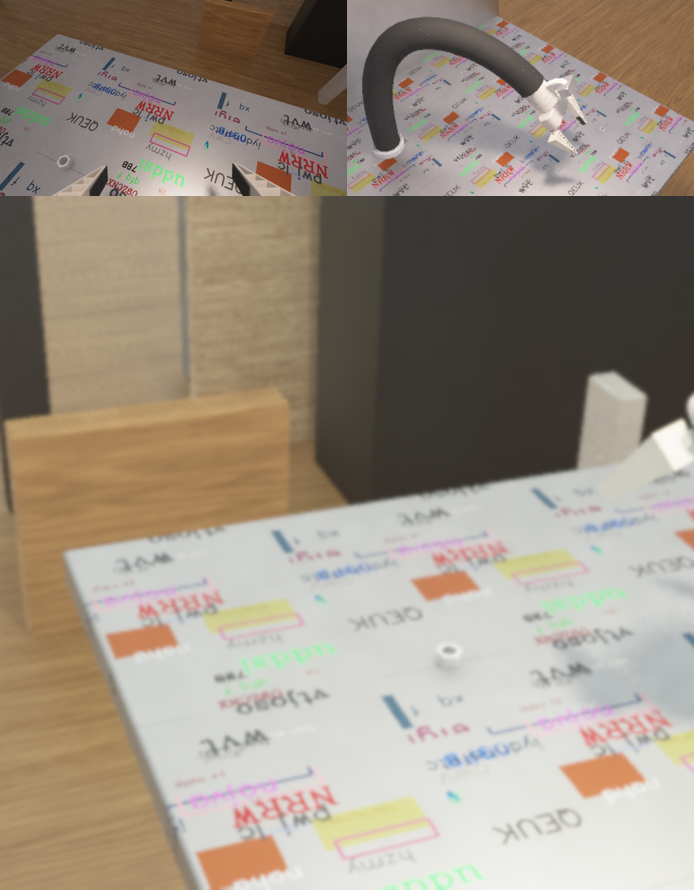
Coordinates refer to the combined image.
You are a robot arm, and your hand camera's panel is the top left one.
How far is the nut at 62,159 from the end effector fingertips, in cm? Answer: roughly 19.3 cm
